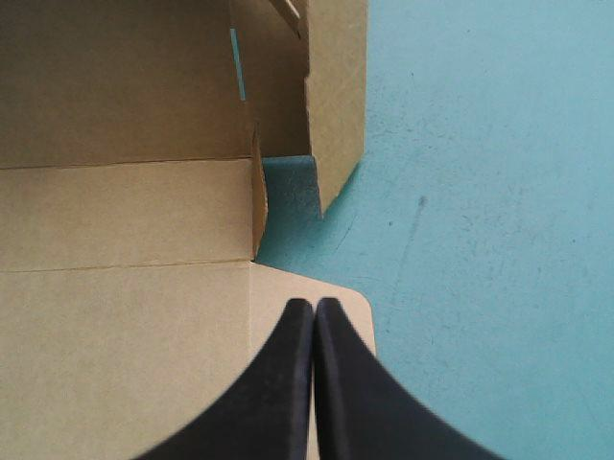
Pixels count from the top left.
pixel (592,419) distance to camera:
36 centimeters.
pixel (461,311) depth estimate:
39 centimeters.
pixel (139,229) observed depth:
41 centimeters.
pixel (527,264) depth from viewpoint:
41 centimeters.
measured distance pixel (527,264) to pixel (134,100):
34 centimeters.
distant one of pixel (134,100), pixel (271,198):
Pixel (271,198).
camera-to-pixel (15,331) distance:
38 centimeters.
